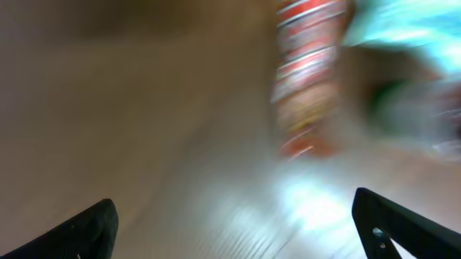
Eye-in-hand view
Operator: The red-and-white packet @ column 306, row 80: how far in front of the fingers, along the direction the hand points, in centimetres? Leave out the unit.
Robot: 17.1
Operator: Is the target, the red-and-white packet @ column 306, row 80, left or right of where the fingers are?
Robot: right
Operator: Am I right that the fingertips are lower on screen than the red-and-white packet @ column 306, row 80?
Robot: yes
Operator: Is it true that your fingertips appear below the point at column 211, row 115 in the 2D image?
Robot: yes
